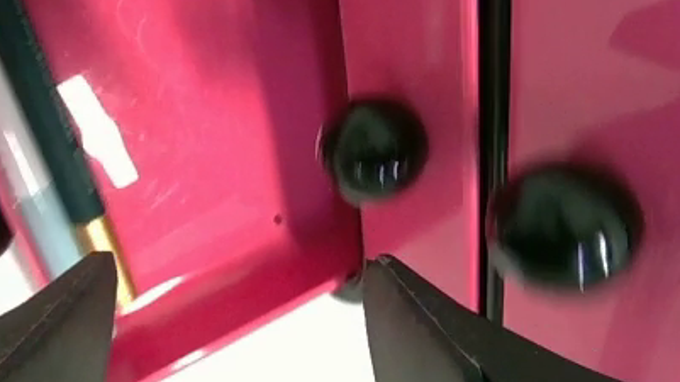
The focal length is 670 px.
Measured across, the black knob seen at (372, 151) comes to 1 inch.
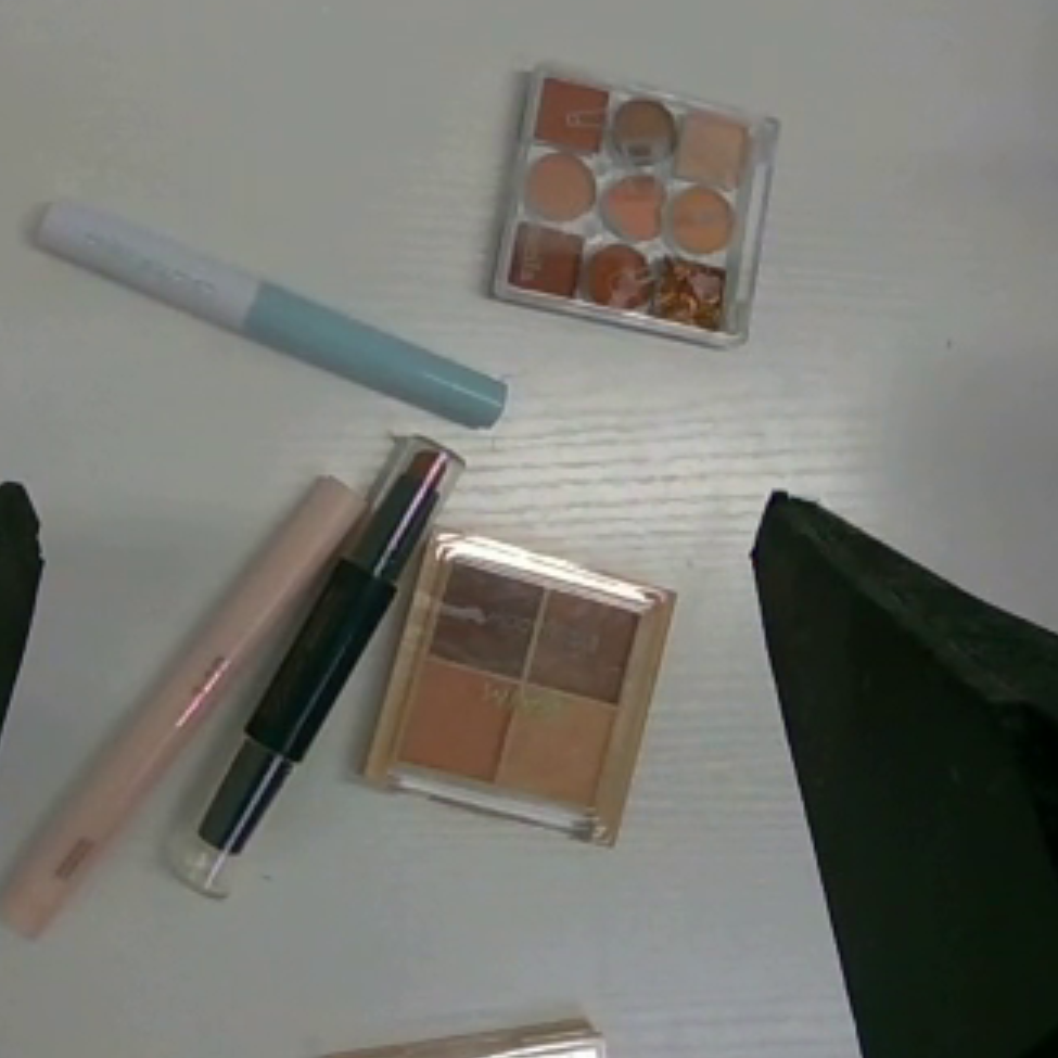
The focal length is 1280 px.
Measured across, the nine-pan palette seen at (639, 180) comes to 3 inches.
